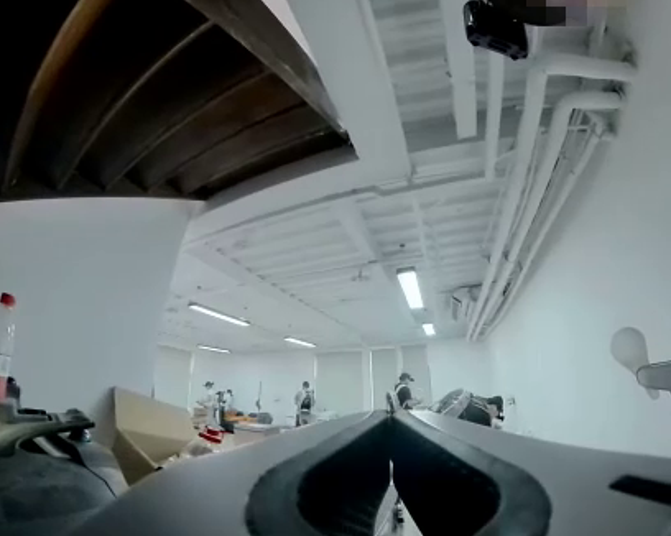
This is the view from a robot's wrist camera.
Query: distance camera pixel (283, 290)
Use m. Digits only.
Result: 3.48
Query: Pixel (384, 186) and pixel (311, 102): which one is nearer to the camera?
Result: pixel (311, 102)
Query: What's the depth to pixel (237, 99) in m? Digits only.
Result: 0.91
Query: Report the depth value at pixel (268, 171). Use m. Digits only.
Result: 1.61
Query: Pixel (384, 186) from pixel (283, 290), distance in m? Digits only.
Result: 2.40
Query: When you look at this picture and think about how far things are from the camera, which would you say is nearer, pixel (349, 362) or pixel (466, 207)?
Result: pixel (466, 207)
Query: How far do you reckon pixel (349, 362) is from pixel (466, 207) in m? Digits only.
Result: 3.89
